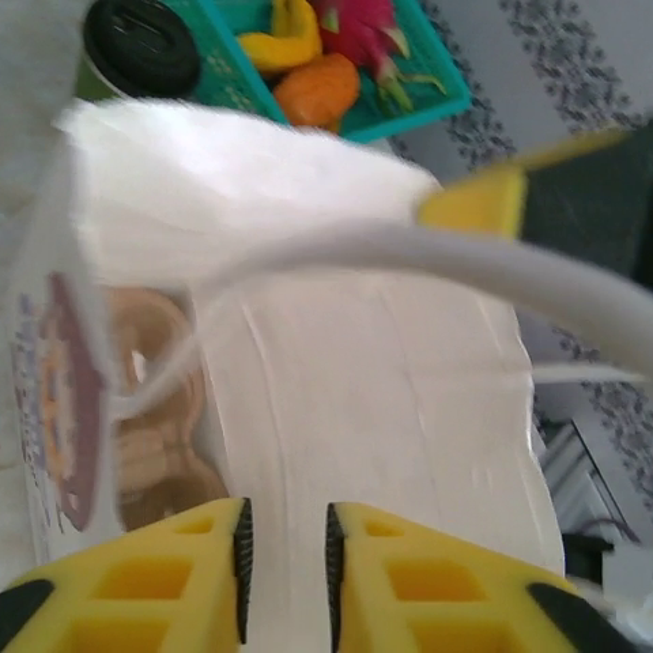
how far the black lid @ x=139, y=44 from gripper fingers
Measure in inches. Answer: roughly 14.8 in
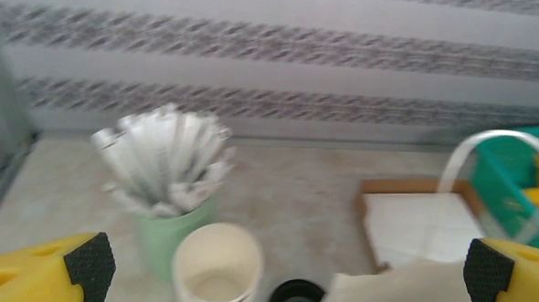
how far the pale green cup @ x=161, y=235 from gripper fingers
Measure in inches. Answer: roughly 14.2 in
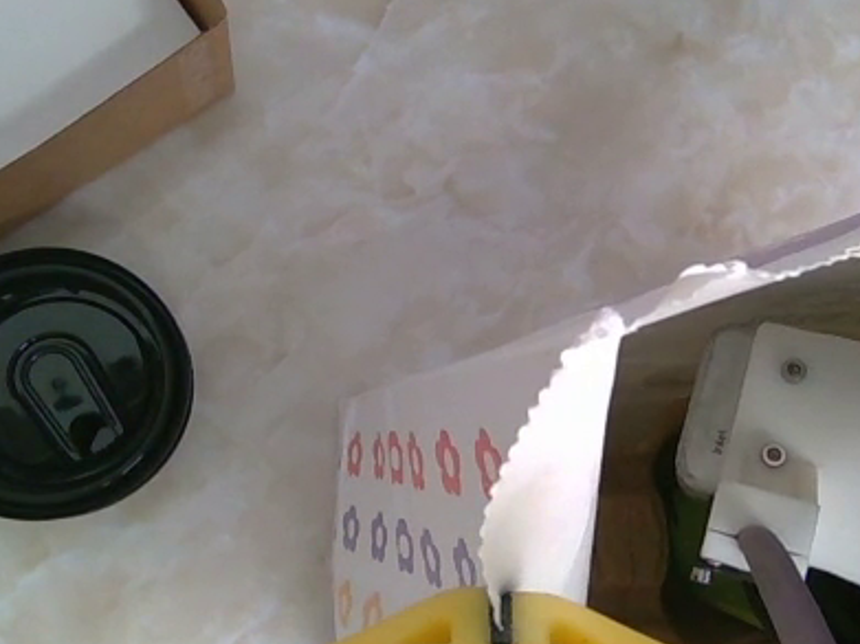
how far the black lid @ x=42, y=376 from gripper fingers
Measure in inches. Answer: roughly 10.2 in
